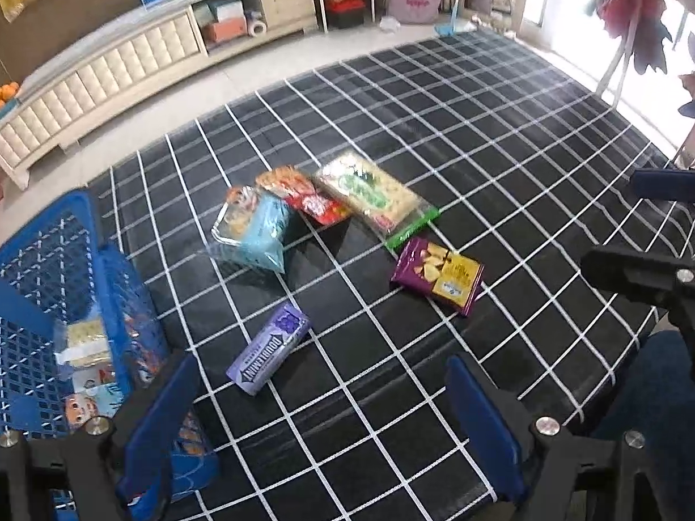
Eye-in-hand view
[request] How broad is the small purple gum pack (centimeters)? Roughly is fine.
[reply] 3
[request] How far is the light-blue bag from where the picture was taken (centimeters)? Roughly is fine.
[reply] 30
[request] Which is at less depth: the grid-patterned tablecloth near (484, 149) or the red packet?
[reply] red packet
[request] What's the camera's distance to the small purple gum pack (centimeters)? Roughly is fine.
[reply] 25
